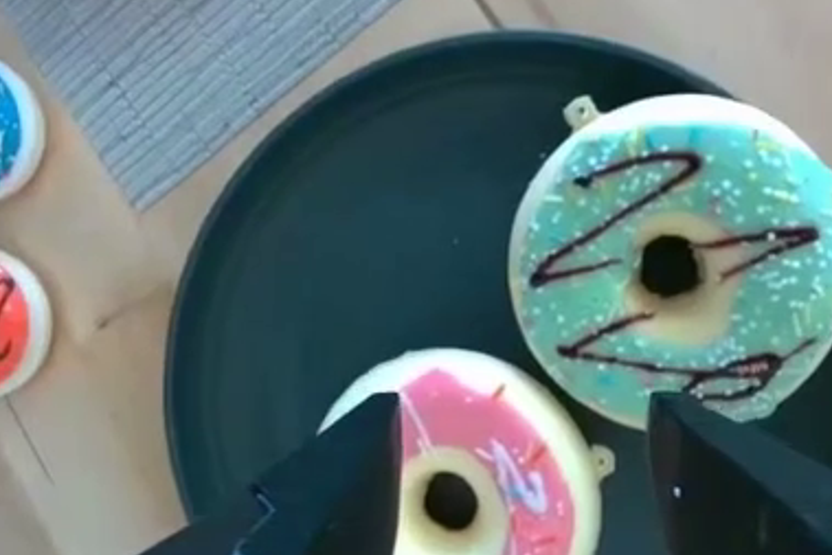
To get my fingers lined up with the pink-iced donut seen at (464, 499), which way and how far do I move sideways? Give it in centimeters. 1.3 centimeters left
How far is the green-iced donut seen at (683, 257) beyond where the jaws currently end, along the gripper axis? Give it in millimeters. about 76 millimeters
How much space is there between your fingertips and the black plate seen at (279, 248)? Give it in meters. about 0.143 meters
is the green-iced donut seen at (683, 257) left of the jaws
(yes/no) no
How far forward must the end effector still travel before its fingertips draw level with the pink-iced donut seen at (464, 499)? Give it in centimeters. about 6.6 centimeters
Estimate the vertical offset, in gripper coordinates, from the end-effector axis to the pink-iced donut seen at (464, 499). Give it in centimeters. 5.8 centimeters down
